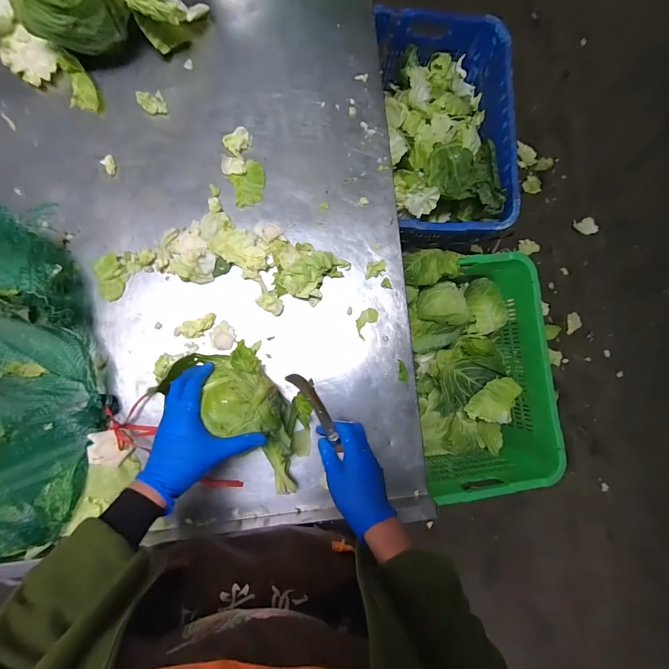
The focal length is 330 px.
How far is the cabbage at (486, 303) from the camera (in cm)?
91.9
